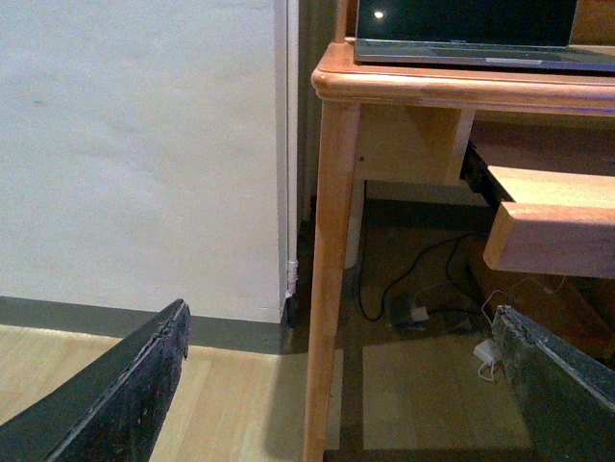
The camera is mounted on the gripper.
**Gripper pointing at the desk leg with under 5 centimetres of offset from its axis?**
yes

**Find the depth of the desk leg. I need it in centimetres. Number only.**
37.5

